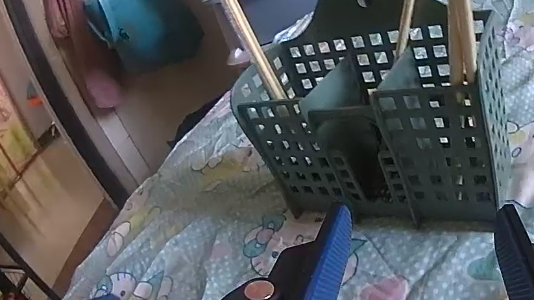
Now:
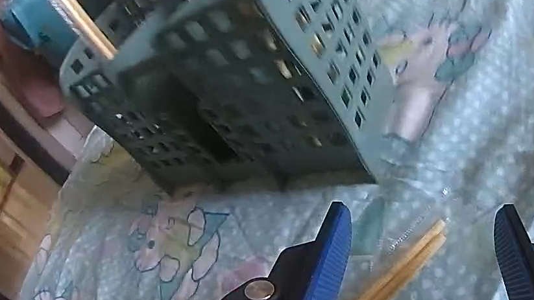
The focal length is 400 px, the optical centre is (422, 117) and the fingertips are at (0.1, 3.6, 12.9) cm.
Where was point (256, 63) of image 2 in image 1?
[448, 133]
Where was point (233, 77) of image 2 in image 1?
[423, 139]
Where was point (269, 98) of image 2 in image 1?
[443, 160]
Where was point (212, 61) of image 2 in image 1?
[412, 124]
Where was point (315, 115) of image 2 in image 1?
[475, 178]
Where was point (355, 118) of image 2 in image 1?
[499, 184]
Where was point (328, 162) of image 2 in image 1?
[465, 214]
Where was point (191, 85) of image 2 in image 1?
[385, 138]
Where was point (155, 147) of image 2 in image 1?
[306, 175]
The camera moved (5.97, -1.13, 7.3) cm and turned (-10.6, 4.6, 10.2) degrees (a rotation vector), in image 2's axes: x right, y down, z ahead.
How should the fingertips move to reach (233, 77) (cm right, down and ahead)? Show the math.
Same point in image 1: (423, 139)
Lens distortion: too large to triangulate
Depth ≈ 15.0 cm
Right of the camera ≈ -7.7 cm
Down from the camera ≈ -1.6 cm
From the fingertips = (right, down, depth) - fingertips = (-7.7, -1.6, 15.0) - (0.1, 3.6, 12.9) = (-7.8, -5.2, 2.1) cm
Would the fingertips close on that exact spot? no
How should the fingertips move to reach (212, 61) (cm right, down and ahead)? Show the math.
Same point in image 1: (412, 124)
Lens distortion: too large to triangulate
Depth ≈ 14.4 cm
Right of the camera ≈ -8.4 cm
Down from the camera ≈ -2.3 cm
From the fingertips = (right, down, depth) - fingertips = (-8.4, -2.3, 14.4) - (0.1, 3.6, 12.9) = (-8.5, -5.9, 1.5) cm
Would the fingertips close on that exact spot? no
